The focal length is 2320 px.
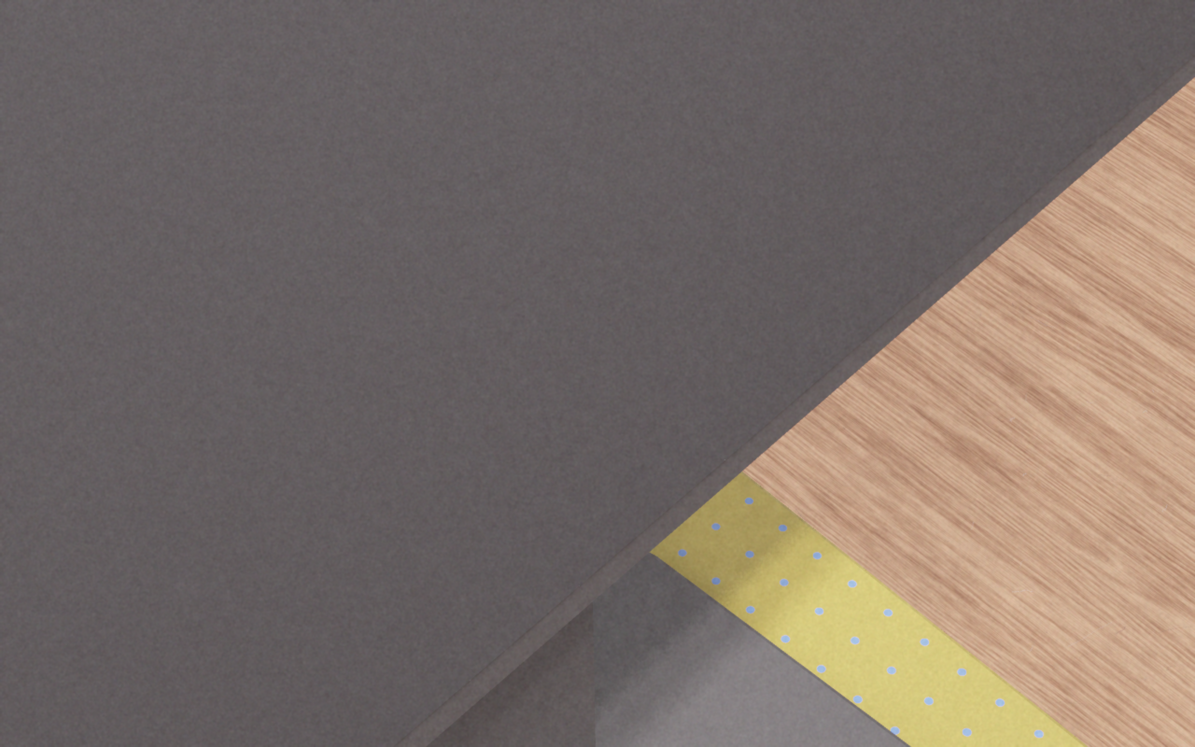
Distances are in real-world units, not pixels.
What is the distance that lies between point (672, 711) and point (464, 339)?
261 mm

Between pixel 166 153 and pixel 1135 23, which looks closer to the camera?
pixel 166 153

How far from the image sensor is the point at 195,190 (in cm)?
33.3

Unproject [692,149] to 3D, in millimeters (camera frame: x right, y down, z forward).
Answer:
(18, -42, 436)

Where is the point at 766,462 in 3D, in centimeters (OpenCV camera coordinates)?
(13.0, 6.9, 178.0)

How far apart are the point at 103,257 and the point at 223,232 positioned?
23mm

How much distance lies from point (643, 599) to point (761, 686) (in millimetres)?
45

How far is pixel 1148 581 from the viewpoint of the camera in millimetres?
1704

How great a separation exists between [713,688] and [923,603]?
3.491 feet

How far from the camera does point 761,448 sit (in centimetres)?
53.6

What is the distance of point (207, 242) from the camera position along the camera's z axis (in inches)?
13.44

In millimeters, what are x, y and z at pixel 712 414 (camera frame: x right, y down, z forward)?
(25, 9, 505)

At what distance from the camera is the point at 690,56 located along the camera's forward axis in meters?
0.417

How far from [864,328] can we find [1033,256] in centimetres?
141.3

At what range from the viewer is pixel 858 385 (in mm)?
1831

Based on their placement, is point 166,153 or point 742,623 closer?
point 166,153

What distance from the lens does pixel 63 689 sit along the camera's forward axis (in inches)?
14.76

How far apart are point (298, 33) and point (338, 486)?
10.1cm

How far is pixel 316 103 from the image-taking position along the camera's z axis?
0.343 m

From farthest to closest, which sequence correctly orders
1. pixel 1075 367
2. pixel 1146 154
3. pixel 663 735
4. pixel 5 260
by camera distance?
pixel 1146 154 → pixel 1075 367 → pixel 663 735 → pixel 5 260

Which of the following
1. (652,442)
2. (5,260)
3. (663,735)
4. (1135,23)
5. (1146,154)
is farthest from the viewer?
(1146,154)

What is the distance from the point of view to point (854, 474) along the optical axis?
177.2 centimetres

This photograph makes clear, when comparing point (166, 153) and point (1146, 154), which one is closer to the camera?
point (166, 153)
